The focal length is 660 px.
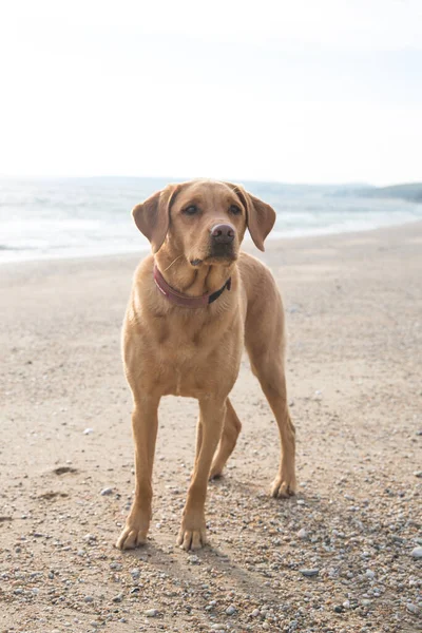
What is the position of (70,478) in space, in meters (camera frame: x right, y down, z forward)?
(-0.93, 1.07, 4.37)

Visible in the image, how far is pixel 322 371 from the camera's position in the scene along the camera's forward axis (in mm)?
6895

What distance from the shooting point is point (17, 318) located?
9234 millimetres

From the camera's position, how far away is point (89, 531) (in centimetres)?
371

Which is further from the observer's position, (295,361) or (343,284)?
(343,284)

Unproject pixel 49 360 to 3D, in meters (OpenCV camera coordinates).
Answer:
(-1.76, 0.48, 7.17)

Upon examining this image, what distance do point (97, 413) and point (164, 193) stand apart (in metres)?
2.67

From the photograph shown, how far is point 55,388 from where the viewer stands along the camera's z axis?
20.4ft

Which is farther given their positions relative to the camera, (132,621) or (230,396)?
(230,396)

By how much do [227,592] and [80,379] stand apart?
3706mm

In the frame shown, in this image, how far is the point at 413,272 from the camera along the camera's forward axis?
14555 mm

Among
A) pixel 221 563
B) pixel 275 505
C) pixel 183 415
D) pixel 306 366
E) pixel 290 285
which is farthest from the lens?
pixel 290 285

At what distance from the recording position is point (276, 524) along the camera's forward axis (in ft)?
12.7

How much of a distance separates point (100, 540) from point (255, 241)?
186cm

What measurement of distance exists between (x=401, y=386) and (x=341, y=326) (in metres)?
2.58

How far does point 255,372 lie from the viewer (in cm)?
432

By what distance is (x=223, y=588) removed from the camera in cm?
320

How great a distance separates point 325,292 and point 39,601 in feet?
30.1

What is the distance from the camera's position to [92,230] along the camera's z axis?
24.9 m

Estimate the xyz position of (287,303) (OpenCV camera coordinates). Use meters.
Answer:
(1.21, -0.21, 10.44)

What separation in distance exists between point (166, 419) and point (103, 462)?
106 centimetres

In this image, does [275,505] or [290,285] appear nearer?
[275,505]

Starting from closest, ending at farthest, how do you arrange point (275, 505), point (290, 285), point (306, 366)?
point (275, 505), point (306, 366), point (290, 285)
